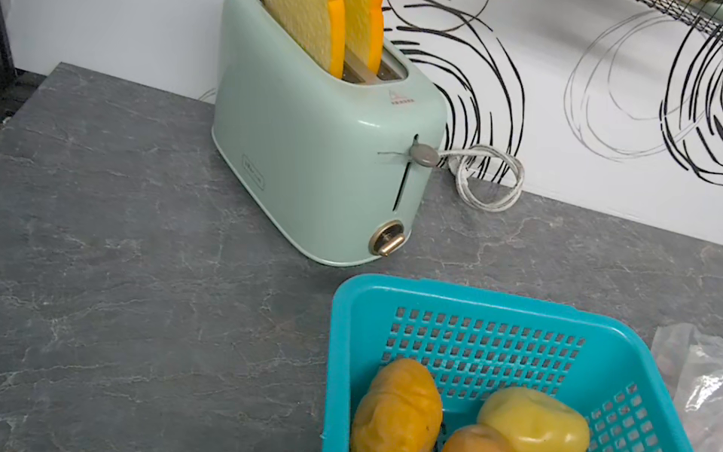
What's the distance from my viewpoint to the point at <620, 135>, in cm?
65.5 centimetres
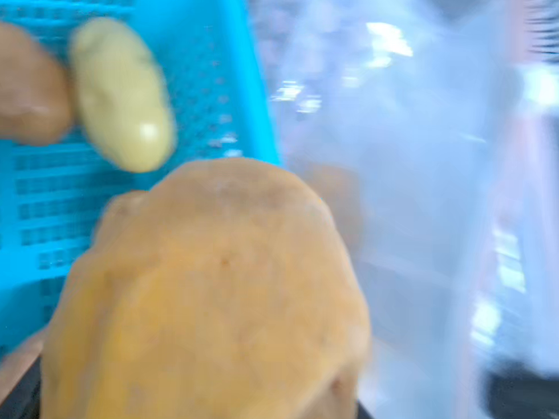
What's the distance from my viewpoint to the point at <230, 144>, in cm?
21.3 centimetres
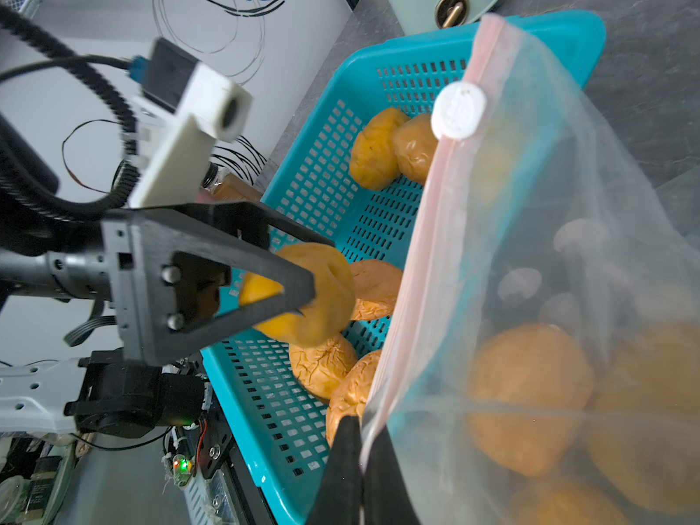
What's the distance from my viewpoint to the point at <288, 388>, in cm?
27.1 centimetres
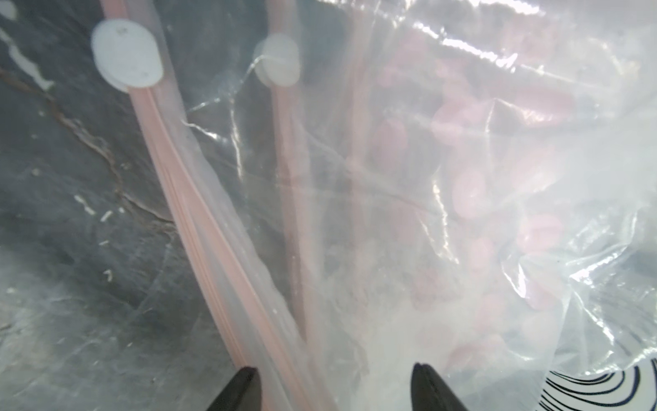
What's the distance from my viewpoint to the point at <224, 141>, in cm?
10.2 centimetres
